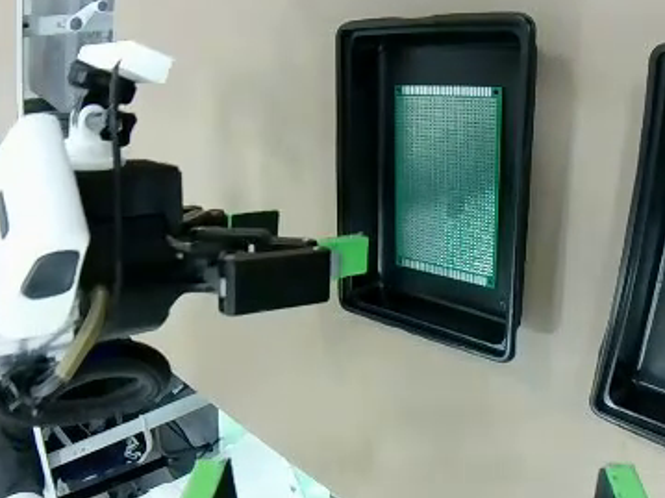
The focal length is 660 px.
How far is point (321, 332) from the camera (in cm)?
52.2
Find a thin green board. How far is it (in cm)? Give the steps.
Pixel: (445, 123)
Opposite edges: (448, 86), (448, 276)
Size in pixels = 276 − 86 = 190 px
True size ≈ 11.9 cm
Distance = focal length × true size ÷ size in pixels = 660 × 11.9 ÷ 190 = 41.3 cm
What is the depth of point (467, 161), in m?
0.390
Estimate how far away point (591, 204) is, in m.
0.345
